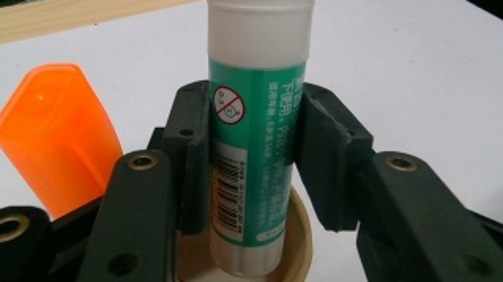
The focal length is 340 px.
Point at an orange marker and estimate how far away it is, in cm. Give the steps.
Location: (52, 131)
Edge pixels: (16, 167), (102, 108)
Apparent size = √((102 − 16)² + (167 − 108)²) = 104 px
Actual size ≈ 2.2 cm
Distance = focal length × actual size / apparent size = 340 × 2.2 / 104 = 7.2 cm
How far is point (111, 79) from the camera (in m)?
0.26
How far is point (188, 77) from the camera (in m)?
0.27
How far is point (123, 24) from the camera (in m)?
0.31
